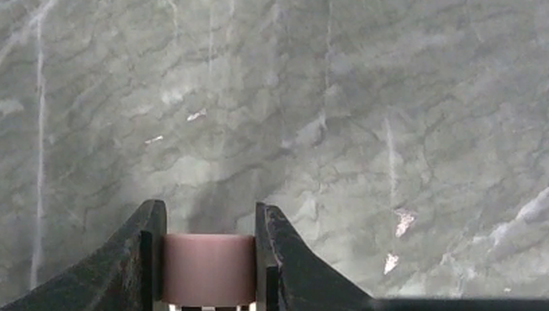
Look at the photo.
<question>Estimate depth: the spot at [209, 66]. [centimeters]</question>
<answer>Roughly 19.6 cm</answer>
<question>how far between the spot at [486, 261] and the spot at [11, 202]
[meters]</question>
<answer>Roughly 0.170 m</answer>
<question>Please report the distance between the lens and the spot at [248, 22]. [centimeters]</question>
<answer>Roughly 19.3 cm</answer>
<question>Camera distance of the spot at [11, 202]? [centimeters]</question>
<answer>Roughly 20.8 cm</answer>
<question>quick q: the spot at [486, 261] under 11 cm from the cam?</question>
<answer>No</answer>
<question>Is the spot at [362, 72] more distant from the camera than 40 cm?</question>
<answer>No</answer>
